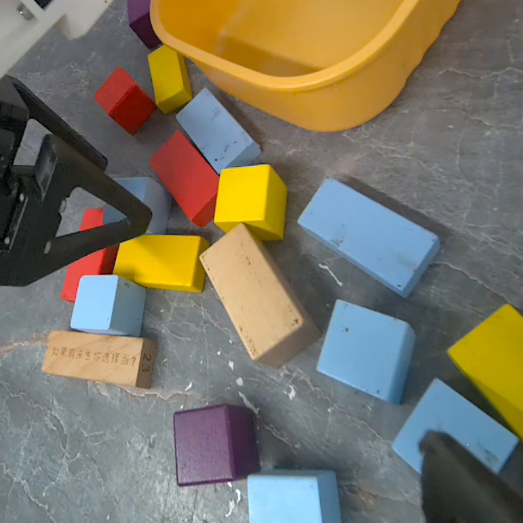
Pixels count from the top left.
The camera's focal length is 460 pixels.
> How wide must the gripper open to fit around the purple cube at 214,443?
0.038 metres
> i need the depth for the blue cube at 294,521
0.175 metres
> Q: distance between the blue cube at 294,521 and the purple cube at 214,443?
0.042 metres
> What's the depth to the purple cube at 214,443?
0.200 metres
